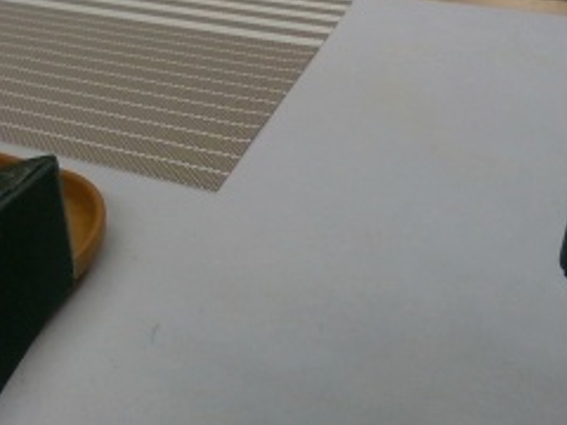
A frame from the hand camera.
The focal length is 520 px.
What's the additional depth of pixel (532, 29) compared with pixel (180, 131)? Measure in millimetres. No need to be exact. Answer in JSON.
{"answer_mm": 97}
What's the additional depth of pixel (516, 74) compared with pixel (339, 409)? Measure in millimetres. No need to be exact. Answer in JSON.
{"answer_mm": 151}
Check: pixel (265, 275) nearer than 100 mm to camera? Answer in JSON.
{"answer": false}
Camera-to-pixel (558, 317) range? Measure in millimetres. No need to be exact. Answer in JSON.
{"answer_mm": 167}
